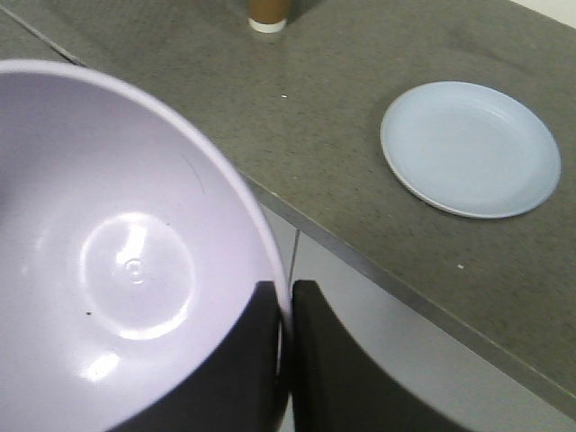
**At what distance from the camera does the plate at 469,149 appear? Report lengths in centimeters.**
Roughly 59 centimetres from the viewpoint.

**Can you tell whether the plate at 469,149 is broader than 10 centimetres? Reply YES or NO.**
YES

